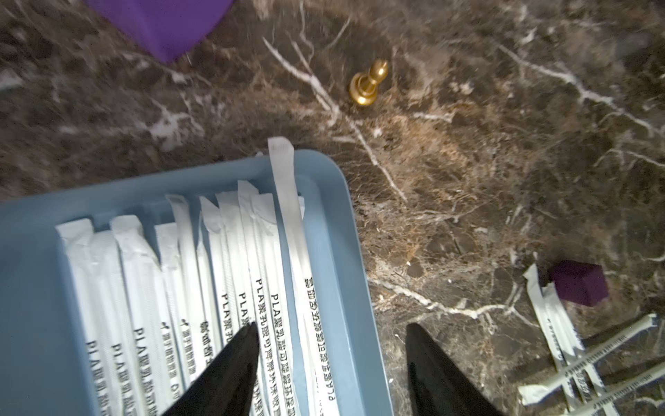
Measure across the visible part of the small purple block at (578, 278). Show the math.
True size ≈ 3.8 cm
Edges: (575, 302), (581, 262)
Size in pixels = sqrt((581 - 575)^2 + (302 - 262)^2) = 40 px
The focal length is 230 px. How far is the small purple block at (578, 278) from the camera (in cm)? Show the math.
Distance = focal length * true size / size in pixels = 230 * 3.8 / 40 = 21.9 cm
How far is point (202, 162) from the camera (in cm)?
16.7
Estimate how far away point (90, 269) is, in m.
0.138
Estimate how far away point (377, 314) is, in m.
0.193
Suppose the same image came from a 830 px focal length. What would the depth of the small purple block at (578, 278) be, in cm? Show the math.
Distance = focal length * true size / size in pixels = 830 * 3.8 / 40 = 78.8 cm
